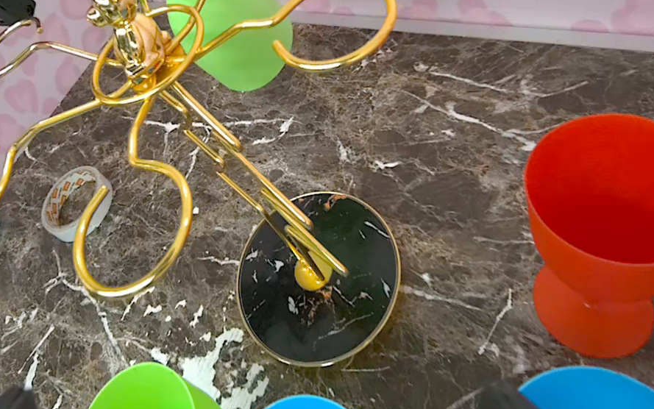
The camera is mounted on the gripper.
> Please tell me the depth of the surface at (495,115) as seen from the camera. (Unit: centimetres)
51.2 centimetres.
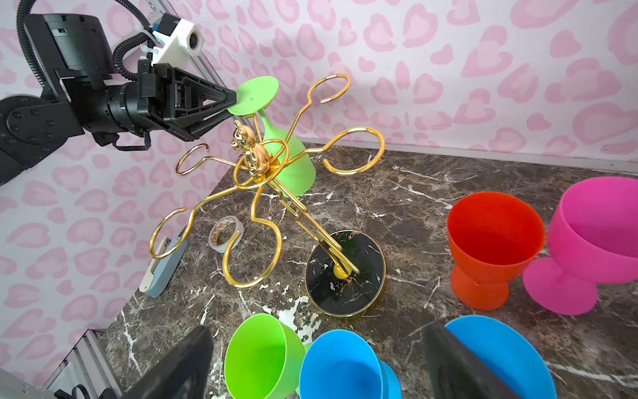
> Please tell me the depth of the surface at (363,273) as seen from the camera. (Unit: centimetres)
43.3 centimetres.
